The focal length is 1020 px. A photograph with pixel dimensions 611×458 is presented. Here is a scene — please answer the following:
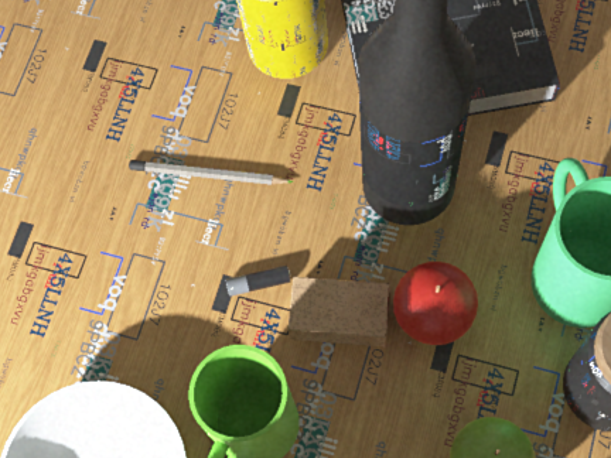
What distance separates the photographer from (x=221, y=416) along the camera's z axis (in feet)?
2.533

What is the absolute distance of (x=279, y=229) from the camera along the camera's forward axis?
2.722 feet

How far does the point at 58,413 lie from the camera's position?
756mm

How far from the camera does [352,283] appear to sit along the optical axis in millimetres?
778

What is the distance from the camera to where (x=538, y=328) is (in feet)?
2.575

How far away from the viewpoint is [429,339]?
2.464 ft

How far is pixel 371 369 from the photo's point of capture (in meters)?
0.782

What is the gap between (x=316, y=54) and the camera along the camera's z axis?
85.9 centimetres

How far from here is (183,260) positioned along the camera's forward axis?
0.825 m
